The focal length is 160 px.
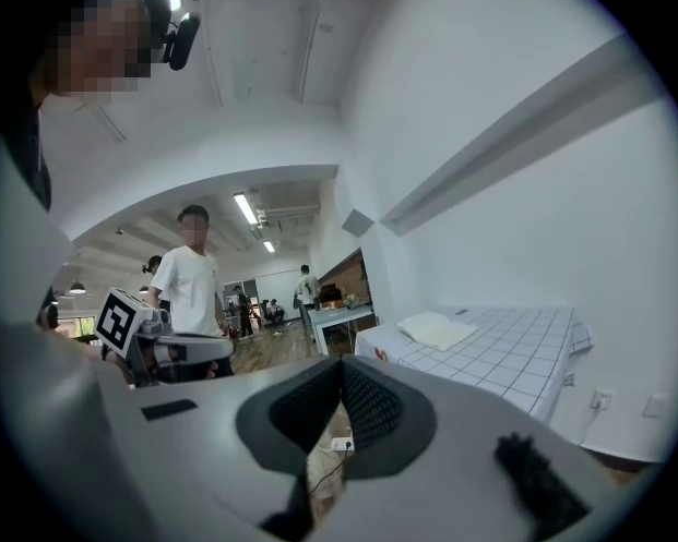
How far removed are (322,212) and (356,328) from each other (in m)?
2.40

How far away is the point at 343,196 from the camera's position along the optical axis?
1.44 m

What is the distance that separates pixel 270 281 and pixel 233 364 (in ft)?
11.62

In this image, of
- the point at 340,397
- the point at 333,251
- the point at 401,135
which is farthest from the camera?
the point at 333,251

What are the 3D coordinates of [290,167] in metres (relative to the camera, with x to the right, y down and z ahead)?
(-0.443, -0.947, 1.339)

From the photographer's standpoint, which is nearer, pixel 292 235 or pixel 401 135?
pixel 401 135

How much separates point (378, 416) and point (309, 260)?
601.4 cm

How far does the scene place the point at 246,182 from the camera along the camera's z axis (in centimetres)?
139.5

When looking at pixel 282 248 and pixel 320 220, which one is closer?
pixel 320 220

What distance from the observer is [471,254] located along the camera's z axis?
0.73 meters

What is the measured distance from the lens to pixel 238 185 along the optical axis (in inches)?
55.17

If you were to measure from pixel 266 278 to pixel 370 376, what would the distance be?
6271 millimetres

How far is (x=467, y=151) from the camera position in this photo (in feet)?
1.69

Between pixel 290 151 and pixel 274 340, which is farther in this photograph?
pixel 274 340

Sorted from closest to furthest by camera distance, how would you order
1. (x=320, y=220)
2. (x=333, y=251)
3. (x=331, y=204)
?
(x=331, y=204)
(x=333, y=251)
(x=320, y=220)

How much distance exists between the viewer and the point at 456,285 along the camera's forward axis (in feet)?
2.77

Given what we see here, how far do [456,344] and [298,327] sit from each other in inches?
202.06

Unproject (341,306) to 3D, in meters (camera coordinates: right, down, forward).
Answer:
(0.030, 0.508, 2.282)

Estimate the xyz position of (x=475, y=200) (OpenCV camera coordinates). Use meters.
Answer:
(0.677, -0.359, 0.639)

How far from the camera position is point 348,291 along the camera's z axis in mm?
2938

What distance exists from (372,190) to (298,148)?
2.731 ft

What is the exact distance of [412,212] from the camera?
110.8 cm

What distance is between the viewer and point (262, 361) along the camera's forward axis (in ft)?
8.53
